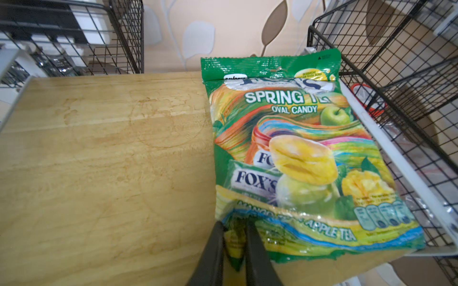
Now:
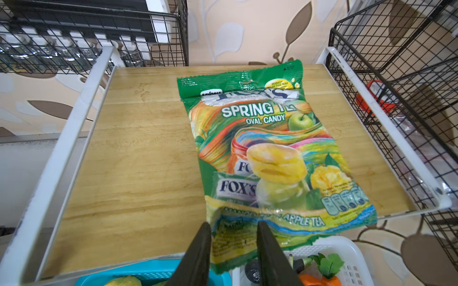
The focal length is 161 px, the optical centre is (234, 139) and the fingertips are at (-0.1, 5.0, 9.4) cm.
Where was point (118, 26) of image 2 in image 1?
[18, 21]
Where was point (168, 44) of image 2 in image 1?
[105, 46]
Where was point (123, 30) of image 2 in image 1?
[29, 27]
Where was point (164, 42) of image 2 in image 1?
[99, 43]
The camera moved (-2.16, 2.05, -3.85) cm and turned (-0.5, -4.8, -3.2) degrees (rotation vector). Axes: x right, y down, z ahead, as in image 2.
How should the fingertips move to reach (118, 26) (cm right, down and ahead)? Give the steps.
Same point in image 1: (18, 21)
Lens distortion: small
Corrected for the turn = (18, 21) rotated by (0.5, 4.8, 3.2) degrees = (57, 20)
Disparity in x = 57 - 118 = -61 px
Pixels from centre = 57 - 234 = -177 px
Depth = (focal length * move right - pixels from centre * move ahead) / disparity = (161 * (-2.16) - (-177) * (-3.85)) / (-61) = (-347.76 - 681.45) / (-61) = -1029.21 / (-61) = 16.9 cm
Right of the camera ≈ -12.2 cm
Down from the camera ≈ -11.1 cm
From the fingertips = (right, down, depth) - fingertips = (-12.2, -11.1, 16.9) - (-0.1, 5.0, 9.4) = (-12.1, -16.1, 7.5) cm
If I closed now, would that point be between the fingertips? no
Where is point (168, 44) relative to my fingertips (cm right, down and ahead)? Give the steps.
Same point in image 1: (105, 46)
Lens distortion: small
Corrected for the turn = (105, 46) rotated by (0.5, 4.8, 3.2) degrees = (130, 43)
Disparity in x = 130 - 168 = -38 px
Pixels from centre = 130 - 234 = -104 px
Depth = (focal length * move right - pixels from centre * move ahead) / disparity = (161 * (-2.16) - (-104) * (-3.85)) / (-38) = (-347.76 - 400.4) / (-38) = -748.16 / (-38) = 19.7 cm
Right of the camera ≈ -8.2 cm
Down from the camera ≈ -10.9 cm
From the fingertips = (right, down, depth) - fingertips = (-8.2, -10.9, 19.7) - (-0.1, 5.0, 9.4) = (-8.1, -15.9, 10.3) cm
If I closed now, would that point be between the fingertips? no
